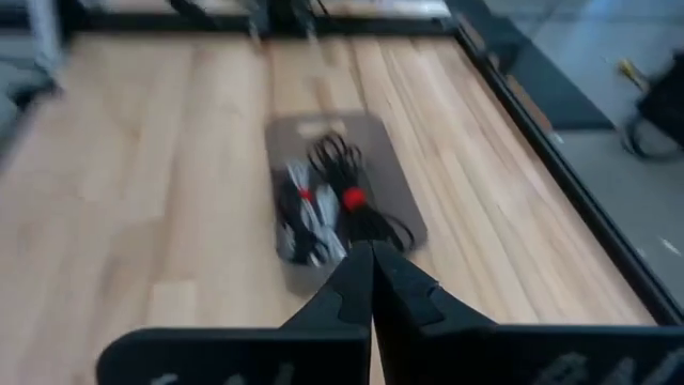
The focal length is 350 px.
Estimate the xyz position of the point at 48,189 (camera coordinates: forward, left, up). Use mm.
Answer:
(398, 338, 8)

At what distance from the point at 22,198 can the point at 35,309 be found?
146 millimetres

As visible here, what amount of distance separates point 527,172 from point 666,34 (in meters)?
3.808

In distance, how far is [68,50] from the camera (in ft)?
1.869

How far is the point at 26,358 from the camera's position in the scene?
0.292 m

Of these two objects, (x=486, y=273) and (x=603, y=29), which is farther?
(x=603, y=29)

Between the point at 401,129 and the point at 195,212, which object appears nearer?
the point at 195,212

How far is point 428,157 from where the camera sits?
0.497m

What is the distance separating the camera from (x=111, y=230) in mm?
375

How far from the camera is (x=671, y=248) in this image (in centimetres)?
153.9

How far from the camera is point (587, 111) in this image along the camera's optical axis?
2158mm

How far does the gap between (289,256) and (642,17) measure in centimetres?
437.2

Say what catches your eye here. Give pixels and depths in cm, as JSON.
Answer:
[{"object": "tray", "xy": [395, 176], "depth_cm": 39.9}]

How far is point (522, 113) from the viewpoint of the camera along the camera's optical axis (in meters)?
0.560

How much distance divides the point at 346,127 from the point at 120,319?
30.9cm

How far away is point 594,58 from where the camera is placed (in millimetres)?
2617

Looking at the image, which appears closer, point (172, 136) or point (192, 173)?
point (192, 173)

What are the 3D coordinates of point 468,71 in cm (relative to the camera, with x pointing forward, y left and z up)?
(65.8, -24.4, 23.8)
